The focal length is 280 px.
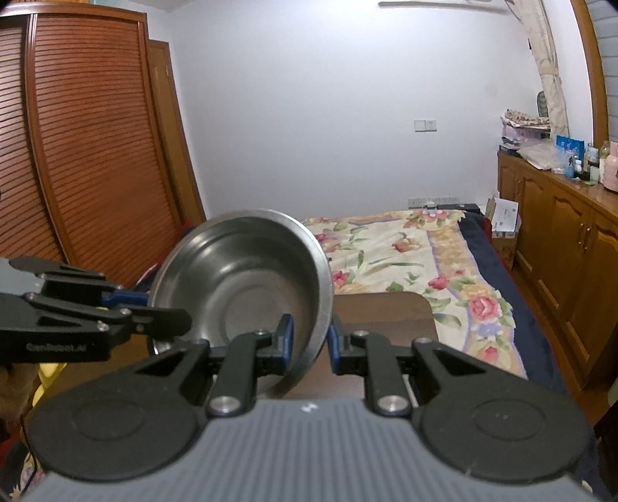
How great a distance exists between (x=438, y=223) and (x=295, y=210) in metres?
1.32

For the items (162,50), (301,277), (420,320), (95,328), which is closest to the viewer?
(95,328)

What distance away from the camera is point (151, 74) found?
3.654ft

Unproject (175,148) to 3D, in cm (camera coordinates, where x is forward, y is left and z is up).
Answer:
(206.4, 113.3, 87.2)

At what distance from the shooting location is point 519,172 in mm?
1457

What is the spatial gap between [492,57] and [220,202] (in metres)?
2.61

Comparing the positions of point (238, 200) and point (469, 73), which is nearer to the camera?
point (469, 73)

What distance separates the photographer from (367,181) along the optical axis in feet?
6.96

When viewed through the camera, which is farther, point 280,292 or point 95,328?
point 280,292

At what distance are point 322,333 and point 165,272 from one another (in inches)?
4.65

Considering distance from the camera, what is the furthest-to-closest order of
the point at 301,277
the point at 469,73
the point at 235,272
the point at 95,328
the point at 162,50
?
the point at 162,50
the point at 469,73
the point at 235,272
the point at 301,277
the point at 95,328

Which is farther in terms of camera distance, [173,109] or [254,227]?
[173,109]

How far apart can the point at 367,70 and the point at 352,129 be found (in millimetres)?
476

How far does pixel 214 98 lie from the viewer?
6.658 feet

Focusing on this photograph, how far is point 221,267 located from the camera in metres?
0.20

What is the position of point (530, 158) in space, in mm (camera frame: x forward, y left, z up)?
(1285, -1327, 575)

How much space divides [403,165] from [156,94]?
1.73 m

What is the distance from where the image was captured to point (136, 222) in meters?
1.16

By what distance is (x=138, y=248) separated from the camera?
3.842ft

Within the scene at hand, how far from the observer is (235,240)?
0.19 m

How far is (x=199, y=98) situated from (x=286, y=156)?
95.5cm

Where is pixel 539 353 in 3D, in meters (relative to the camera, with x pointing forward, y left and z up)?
(0.552, -0.612, -0.271)

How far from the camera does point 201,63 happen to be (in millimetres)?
1895
